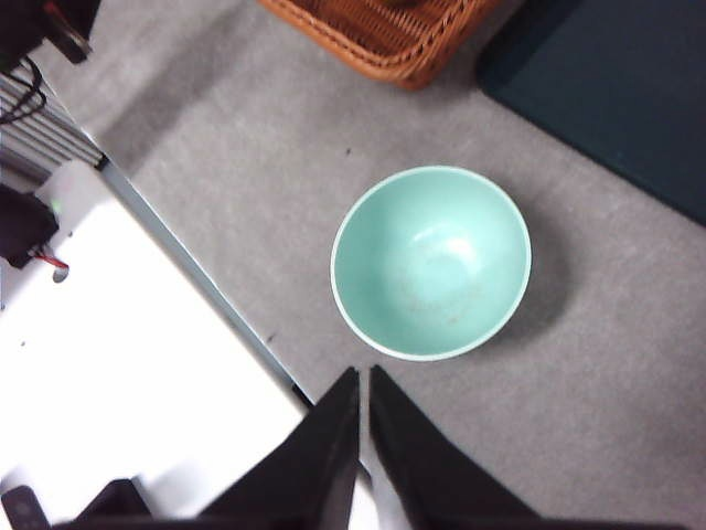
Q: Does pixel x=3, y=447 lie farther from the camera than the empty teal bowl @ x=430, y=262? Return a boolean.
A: True
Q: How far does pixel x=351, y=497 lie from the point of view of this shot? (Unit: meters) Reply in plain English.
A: From the lens, pixel x=351, y=497 is about 0.103 meters away.
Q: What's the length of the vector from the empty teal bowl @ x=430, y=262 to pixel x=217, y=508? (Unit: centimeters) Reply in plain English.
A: Measured point to point, the empty teal bowl @ x=430, y=262 and pixel x=217, y=508 are 29.4 centimeters apart.
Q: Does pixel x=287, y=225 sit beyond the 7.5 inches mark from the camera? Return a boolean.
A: True
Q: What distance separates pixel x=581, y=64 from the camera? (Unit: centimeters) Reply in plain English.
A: The range from the camera to pixel x=581, y=64 is 35.6 centimeters.
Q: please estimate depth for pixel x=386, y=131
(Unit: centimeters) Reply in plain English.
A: Measured from the camera, pixel x=386, y=131 is 39.7 centimeters away.
